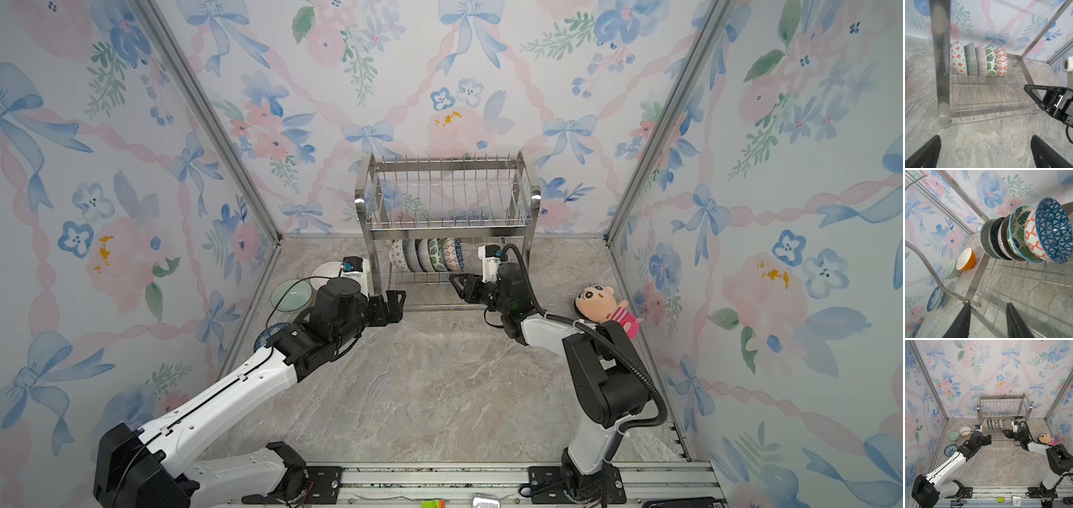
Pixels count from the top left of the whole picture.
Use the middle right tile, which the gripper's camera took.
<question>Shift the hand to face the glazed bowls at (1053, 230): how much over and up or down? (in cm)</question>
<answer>right by 15.4, then up by 3.4</answer>
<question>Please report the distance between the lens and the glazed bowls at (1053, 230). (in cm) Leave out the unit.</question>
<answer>21.8</answer>
